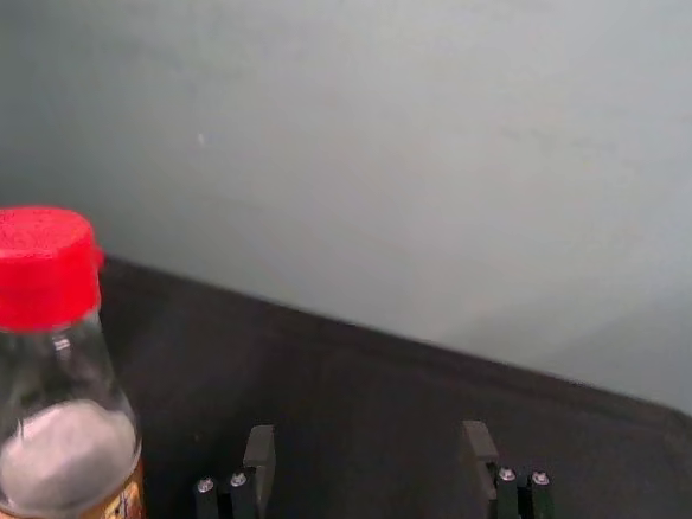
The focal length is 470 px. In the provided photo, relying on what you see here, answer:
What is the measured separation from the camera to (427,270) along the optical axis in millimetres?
706

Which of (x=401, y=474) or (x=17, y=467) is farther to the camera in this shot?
(x=401, y=474)

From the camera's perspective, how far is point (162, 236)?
76.9cm

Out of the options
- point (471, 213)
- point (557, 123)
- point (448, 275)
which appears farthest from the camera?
point (448, 275)

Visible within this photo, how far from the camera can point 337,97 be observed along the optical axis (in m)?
0.622

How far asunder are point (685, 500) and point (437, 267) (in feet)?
1.432

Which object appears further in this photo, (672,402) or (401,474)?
(672,402)

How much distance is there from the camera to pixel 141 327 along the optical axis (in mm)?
347

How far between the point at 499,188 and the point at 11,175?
0.784 m

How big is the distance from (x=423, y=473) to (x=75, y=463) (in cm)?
20.6

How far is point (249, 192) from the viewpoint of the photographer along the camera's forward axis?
2.311ft

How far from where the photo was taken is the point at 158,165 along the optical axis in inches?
28.04

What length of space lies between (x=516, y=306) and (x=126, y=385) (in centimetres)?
56.8

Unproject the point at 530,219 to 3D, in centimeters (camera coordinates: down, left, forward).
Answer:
(-5.4, -25.2, 64.3)

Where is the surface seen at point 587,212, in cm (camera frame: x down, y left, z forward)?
(-6.2, -32.0, 62.4)

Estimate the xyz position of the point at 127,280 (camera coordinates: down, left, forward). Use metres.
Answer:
(0.018, 0.189, 0.398)

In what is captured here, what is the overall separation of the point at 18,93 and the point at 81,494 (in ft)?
2.540

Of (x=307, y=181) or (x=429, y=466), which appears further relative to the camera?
(x=307, y=181)

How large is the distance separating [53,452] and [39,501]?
0.67 inches

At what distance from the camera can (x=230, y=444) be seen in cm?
27.5

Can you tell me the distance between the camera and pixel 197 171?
0.704 meters

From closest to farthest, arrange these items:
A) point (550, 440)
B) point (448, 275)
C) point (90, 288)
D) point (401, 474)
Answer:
point (90, 288) < point (401, 474) < point (550, 440) < point (448, 275)

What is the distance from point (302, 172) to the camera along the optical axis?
675mm
